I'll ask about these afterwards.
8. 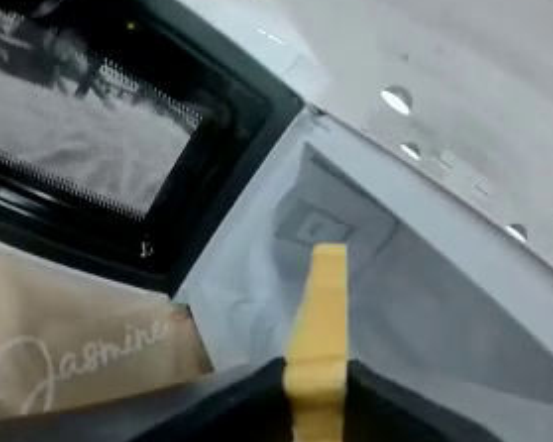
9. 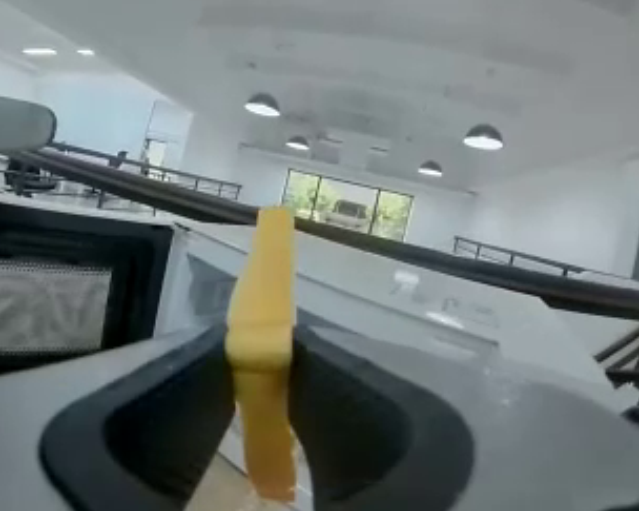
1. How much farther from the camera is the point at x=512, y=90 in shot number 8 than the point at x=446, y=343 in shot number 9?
10.4 feet
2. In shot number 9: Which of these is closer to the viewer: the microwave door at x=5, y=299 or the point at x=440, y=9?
the microwave door at x=5, y=299
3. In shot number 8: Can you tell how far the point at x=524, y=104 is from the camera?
11.2 feet
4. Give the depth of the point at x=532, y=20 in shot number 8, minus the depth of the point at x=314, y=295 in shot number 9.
6.4 feet
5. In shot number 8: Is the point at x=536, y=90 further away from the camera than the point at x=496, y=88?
no
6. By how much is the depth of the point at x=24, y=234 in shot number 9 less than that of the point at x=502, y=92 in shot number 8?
11.1 feet
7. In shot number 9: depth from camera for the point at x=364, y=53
14.1 feet
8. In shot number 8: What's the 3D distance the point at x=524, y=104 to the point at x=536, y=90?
1.3 feet
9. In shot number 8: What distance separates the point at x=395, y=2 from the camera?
12.2 feet
